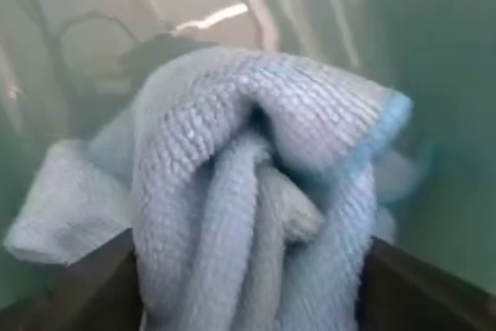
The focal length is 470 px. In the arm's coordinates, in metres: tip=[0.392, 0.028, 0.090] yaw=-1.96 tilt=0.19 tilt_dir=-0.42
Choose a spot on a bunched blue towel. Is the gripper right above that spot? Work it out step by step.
Bunched blue towel: at (248, 222)
Where the gripper would land: (252, 246)
Error right in the picture ≈ -0.004 m
Error up in the picture ≈ 0.011 m
Picture right, in the arm's axes = (cos(yaw), sin(yaw)) = (cos(-1.96), sin(-1.96)) = (-0.379, -0.925)
Picture up, in the arm's axes = (-sin(yaw), cos(yaw)) = (0.925, -0.379)
Move = error right × picture right + error up × picture up = -0.004 × (-0.379, -0.925) + 0.011 × (0.925, -0.379) = (0.012, 0.000) m
New position = tip + move = (0.392, 0.028) + (0.012, 0.000) = (0.404, 0.028) m
Distance to move = √(0.012² + 0.000²) = 0.012 m
Lined up (within 0.02 m)? 0.012 < 0.02, so yes
